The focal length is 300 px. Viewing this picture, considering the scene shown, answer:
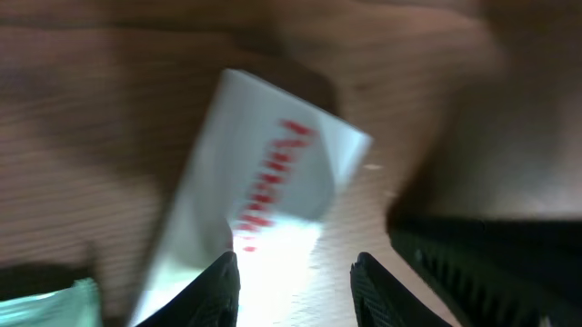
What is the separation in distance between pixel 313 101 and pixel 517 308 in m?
0.096

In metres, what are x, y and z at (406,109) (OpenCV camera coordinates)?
(0.049, -0.024, 0.129)

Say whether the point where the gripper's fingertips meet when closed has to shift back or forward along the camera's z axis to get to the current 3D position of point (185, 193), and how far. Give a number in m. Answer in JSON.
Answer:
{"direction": "forward", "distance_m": 0.023}

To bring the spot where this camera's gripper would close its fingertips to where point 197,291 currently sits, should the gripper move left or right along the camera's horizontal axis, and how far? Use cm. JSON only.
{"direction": "left", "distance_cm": 2.1}

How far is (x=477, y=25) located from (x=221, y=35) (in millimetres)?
107

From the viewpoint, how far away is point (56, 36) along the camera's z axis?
9.6 cm

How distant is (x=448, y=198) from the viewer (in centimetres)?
14.8

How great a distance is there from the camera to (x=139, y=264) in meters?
0.123

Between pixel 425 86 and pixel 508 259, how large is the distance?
2.91 inches

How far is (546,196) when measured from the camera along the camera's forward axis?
0.529ft

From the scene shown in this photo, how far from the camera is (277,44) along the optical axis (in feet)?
0.363

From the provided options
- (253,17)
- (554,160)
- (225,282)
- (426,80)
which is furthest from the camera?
(554,160)

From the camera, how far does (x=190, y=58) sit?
0.106 meters

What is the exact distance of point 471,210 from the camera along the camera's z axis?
15.3 cm

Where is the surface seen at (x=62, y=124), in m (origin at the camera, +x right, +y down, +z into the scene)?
(-0.082, -0.014, 0.103)

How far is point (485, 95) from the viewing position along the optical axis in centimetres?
13.6

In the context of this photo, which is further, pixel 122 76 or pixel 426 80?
pixel 426 80

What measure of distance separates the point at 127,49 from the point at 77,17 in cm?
1.7

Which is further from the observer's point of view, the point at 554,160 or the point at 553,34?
the point at 554,160

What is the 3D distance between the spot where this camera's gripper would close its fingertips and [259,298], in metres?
0.056

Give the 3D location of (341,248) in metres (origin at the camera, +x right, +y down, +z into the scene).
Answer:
(0.023, 0.041, 0.143)

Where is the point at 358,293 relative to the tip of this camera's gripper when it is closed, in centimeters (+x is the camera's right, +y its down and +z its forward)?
(2.0, 0.3, -1.1)

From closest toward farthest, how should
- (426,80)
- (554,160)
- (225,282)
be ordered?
1. (225,282)
2. (426,80)
3. (554,160)

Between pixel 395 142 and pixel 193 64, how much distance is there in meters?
0.090

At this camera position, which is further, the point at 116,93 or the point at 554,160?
the point at 554,160

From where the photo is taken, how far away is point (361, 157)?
0.131m

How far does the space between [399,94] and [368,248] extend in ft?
0.246
